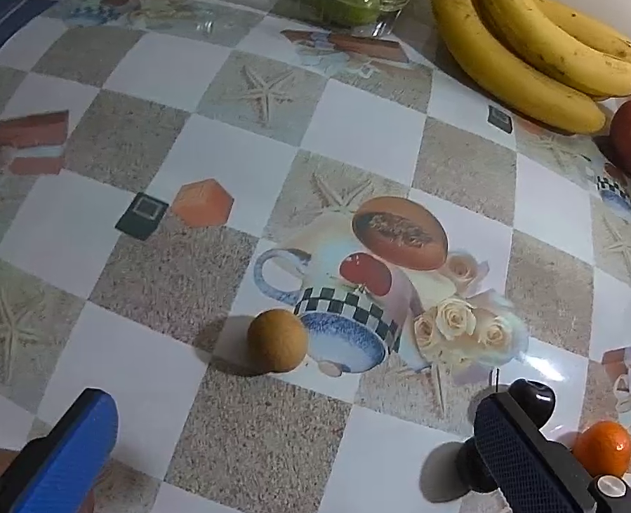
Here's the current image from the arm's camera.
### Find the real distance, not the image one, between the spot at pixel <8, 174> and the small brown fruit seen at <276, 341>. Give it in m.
0.188 metres

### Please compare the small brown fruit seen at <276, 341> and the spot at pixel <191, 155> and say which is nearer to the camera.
The small brown fruit seen at <276, 341>

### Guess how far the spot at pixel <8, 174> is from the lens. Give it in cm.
20.4 centimetres

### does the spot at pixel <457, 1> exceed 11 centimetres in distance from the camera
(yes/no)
Yes

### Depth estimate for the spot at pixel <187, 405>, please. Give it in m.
0.174 metres

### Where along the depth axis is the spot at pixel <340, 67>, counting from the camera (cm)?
27.3 centimetres

